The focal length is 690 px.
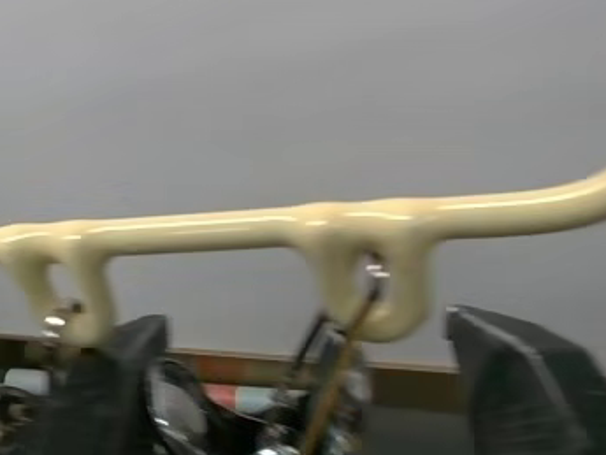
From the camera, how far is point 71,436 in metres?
0.07

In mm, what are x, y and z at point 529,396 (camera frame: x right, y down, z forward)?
(26, 19, 80)

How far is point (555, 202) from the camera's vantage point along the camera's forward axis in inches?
3.36

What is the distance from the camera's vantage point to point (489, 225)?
0.273ft

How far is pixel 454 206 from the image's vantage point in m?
0.08

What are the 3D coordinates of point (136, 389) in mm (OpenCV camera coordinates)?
(-20, 19, 79)

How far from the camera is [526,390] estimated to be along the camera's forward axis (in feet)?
0.27

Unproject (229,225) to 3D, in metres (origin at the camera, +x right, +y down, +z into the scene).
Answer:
(-0.010, 0.000, 0.089)

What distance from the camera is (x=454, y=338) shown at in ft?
0.35

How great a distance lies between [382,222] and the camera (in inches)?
3.25

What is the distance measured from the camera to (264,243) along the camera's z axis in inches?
3.45

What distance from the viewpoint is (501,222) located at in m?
0.09
